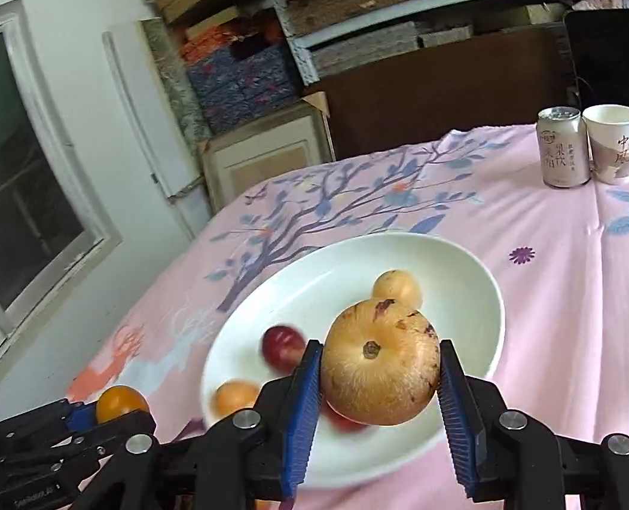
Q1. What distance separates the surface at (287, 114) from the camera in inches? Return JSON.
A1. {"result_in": 52.0}

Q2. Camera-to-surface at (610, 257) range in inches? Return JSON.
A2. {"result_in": 9.7}

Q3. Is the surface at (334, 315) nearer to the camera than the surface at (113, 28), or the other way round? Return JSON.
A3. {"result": "surface at (334, 315)"}

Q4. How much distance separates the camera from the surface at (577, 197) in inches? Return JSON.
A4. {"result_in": 13.3}

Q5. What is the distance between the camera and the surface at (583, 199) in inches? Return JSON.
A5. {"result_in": 12.9}

